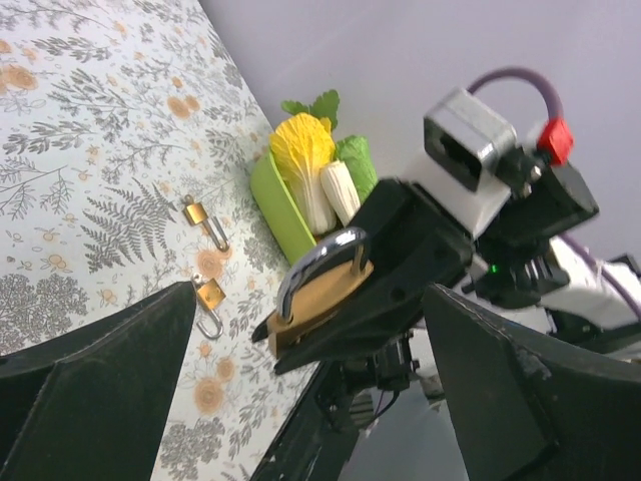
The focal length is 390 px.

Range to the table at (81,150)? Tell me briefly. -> 45.2cm or so.
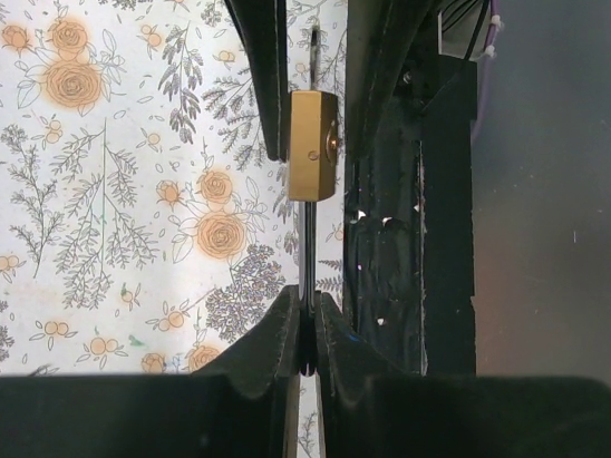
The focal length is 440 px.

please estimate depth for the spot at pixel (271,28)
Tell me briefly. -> Depth: 9.3cm.
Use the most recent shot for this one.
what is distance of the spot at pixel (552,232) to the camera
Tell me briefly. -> Around 44.9cm.
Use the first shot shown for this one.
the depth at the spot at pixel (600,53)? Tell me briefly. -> 61.9cm, roughly.
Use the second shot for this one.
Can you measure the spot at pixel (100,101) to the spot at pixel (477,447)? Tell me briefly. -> Roughly 39.9cm in a straight line.
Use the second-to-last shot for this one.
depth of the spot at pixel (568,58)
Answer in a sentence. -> The camera is 63.6cm from the spot at pixel (568,58).
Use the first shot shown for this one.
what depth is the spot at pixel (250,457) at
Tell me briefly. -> Around 47.0cm.
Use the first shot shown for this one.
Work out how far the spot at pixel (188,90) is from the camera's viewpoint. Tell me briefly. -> Around 65.6cm.
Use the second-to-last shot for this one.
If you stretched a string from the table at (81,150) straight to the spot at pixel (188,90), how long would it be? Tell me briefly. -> approx 26.0cm
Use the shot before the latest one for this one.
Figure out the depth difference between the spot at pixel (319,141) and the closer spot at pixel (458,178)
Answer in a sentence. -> That's about 42.1cm.
